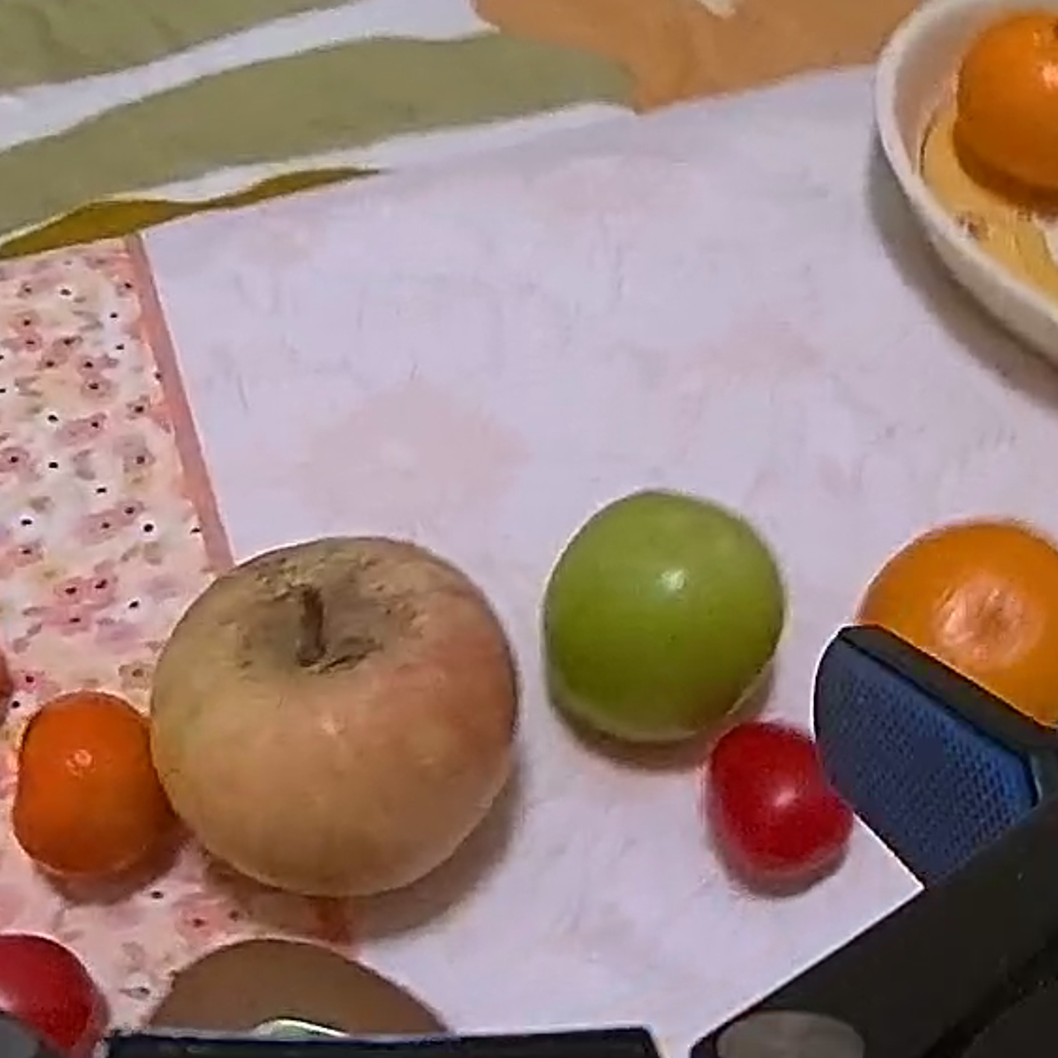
1. Printing this photo line by line beginning at the top, would the large pale apple at (333,716) start printing earlier than the kiwi?
yes
2. Suppose an object were set at the exact midpoint of the kiwi and the green apple at (662,617). Would it show up right of the kiwi in the image?
yes
3. In a Ken Burns effect going from the large pale apple at (333,716) to the green apple at (662,617), does the view drift right or left?
right
4. If the kiwi were pushed to the left in the image, would it end up nearer the photo's centre?
no
5. Pushing a blind up over this picture from the bottom, which disappears first: the kiwi or the large pale apple at (333,716)?
the kiwi
